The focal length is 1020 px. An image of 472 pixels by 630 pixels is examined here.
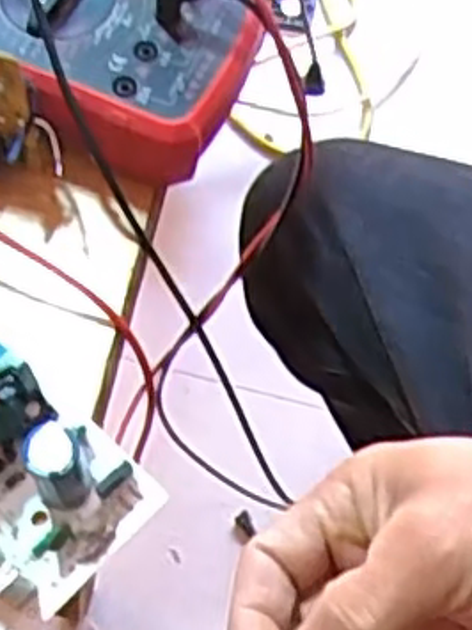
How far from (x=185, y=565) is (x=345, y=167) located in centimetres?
41.7

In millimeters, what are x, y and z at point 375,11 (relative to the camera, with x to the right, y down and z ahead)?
(174, -380, 1281)

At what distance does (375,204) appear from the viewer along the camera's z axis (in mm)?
581

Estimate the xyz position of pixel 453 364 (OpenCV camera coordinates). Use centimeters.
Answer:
(11.1, 2.5, 52.6)

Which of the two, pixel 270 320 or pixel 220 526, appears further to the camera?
pixel 220 526

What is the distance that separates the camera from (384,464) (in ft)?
1.066

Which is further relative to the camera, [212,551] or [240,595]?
[212,551]

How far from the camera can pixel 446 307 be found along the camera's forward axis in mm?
535

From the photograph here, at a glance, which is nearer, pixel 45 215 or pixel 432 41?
pixel 45 215

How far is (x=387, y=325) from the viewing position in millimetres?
556

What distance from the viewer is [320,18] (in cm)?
118.7

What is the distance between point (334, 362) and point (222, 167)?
19.60 inches

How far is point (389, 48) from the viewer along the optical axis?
1.364 metres

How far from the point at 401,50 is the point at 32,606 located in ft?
3.891

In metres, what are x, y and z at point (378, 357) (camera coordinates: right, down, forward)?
(0.078, 0.023, 0.561)

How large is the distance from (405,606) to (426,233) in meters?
0.299

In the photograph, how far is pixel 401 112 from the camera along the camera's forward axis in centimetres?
149.0

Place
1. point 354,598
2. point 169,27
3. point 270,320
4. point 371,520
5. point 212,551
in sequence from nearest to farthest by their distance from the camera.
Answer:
point 354,598 → point 371,520 → point 169,27 → point 270,320 → point 212,551

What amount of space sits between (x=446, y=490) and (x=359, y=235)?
28.7 centimetres

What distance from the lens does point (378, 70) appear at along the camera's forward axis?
1.393 meters

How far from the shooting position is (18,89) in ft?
1.202

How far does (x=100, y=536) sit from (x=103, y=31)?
18.9cm

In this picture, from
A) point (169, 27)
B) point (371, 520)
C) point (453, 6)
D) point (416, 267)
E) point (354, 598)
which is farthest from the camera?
point (453, 6)
